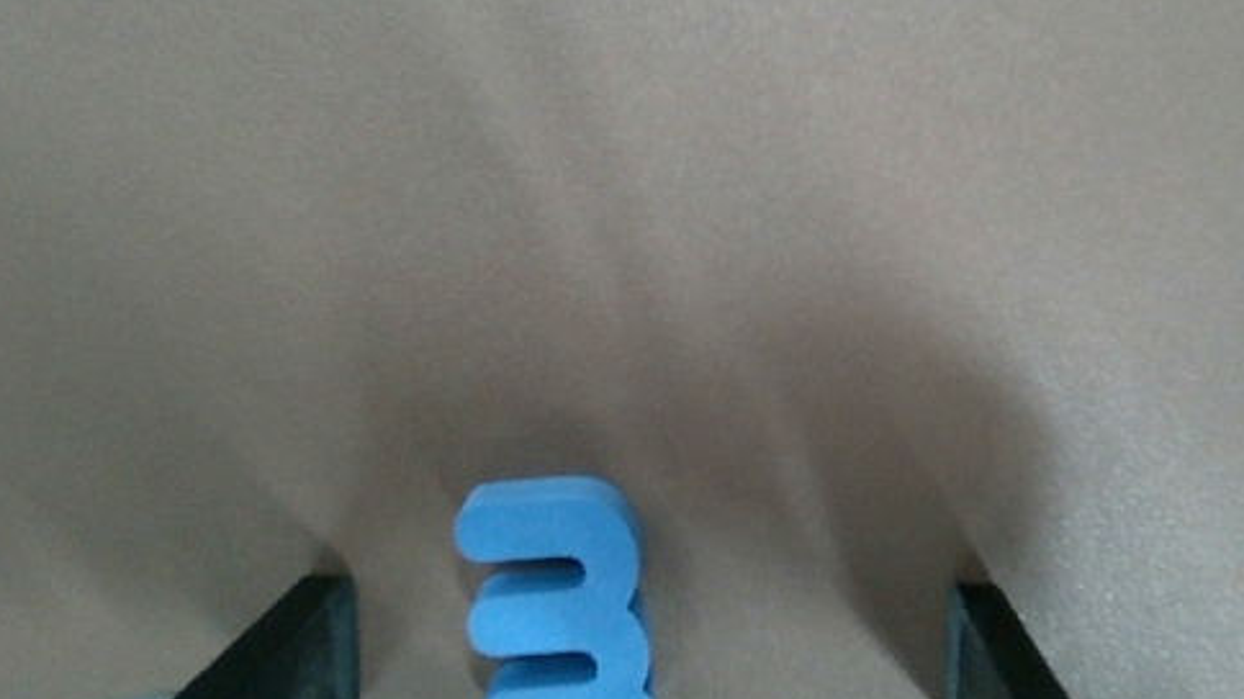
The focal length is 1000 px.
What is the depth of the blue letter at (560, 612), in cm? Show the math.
True span: about 2.3 cm
Edges: (468, 621), (640, 605)
Span in pixels = sqrt((640 - 468)^2 + (621 - 605)^2) = 173 px
Depth = focal length * true span / span in pixels = 1000 * 2.3 / 173 = 13.3 cm
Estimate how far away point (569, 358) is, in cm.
13.6
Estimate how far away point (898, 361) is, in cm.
13.7
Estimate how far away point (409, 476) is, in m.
0.14
